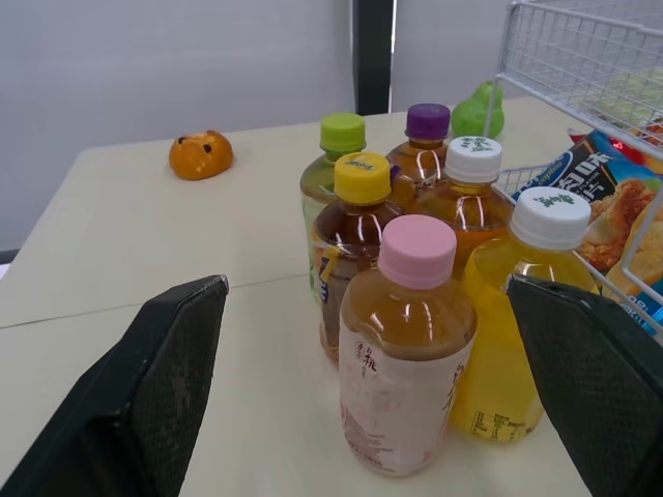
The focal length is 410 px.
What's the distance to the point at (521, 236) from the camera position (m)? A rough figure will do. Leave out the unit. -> 0.18
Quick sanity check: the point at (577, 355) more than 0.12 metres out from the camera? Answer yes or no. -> No
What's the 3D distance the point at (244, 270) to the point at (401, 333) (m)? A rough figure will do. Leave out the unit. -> 0.25
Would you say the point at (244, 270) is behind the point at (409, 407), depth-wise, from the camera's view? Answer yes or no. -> Yes
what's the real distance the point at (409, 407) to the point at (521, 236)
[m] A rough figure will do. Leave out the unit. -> 0.09
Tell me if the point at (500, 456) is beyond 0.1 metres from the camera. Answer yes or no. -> Yes
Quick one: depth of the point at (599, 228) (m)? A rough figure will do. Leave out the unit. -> 0.30
